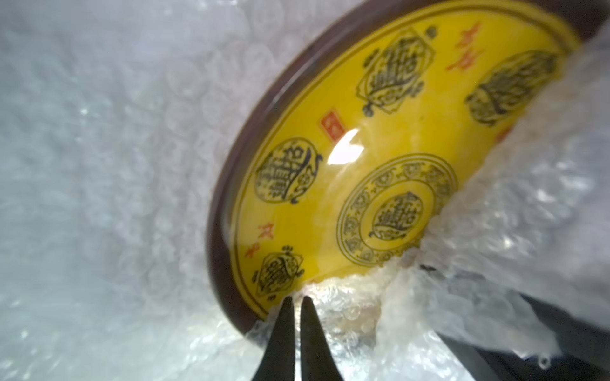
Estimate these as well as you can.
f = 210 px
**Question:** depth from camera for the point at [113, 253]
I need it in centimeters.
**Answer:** 7.4

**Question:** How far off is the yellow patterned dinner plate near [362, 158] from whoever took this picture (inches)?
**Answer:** 3.2

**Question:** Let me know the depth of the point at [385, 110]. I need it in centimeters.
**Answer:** 7.5

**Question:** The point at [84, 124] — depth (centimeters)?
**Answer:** 6.1

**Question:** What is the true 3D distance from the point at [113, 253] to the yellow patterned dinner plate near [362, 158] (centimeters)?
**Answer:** 9.5

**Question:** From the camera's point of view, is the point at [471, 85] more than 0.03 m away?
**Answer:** Yes

